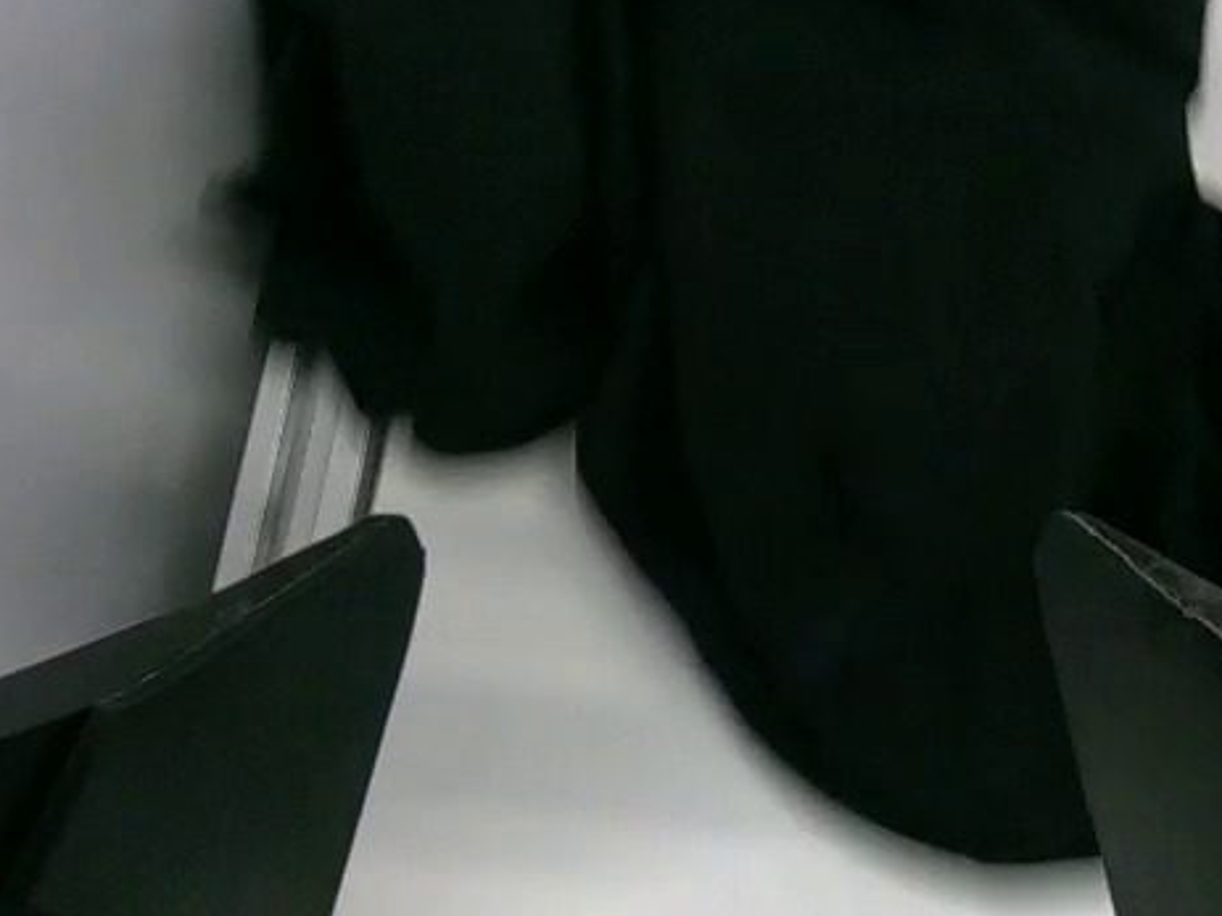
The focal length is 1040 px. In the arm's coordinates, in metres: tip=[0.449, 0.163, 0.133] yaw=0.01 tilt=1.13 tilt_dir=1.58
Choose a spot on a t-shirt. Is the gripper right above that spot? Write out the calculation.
T-shirt: pixel (808, 278)
Spot straight below the gripper: (734, 583)
Error right in the image ≈ 0.016 m
Error up in the image ≈ 0.060 m
Image right, in the arm's axes = (cos(yaw), sin(yaw)) = (cos(0.01), sin(0.01)) = (1.000, 0.010)
Image up, in the arm's axes = (-sin(yaw), cos(yaw)) = (-0.010, 1.000)
Move = error right × image right + error up × image up = 0.016 × (1.000, 0.010) + 0.060 × (-0.010, 1.000) = (0.015, 0.060) m
Target = tip + move = (0.449, 0.163) + (0.015, 0.060) = (0.464, 0.223) m
Length of the move = √(0.015² + 0.060²) = 0.062 m
Lined up (within 0.02 m)? 0.062 ≥ 0.02, so no
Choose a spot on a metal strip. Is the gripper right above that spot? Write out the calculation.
Metal strip: pixel (307, 458)
Spot straight below the gripper: (734, 583)
Error right in the image ≈ -0.121 m
Error up in the image ≈ 0.040 m
Image right, in the arm's axes = (cos(yaw), sin(yaw)) = (cos(0.01), sin(0.01)) = (1.000, 0.010)
Image up, in the arm's axes = (-sin(yaw), cos(yaw)) = (-0.010, 1.000)
Move = error right × image right + error up × image up = -0.121 × (1.000, 0.010) + 0.040 × (-0.010, 1.000) = (-0.121, 0.039) m
Target = tip + move = (0.449, 0.163) + (-0.121, 0.039) = (0.328, 0.202) m
Length of the move = √((-0.121)² + 0.039²) = 0.127 m
Lined up (within 0.02 m)? 0.127 ≥ 0.02, so no
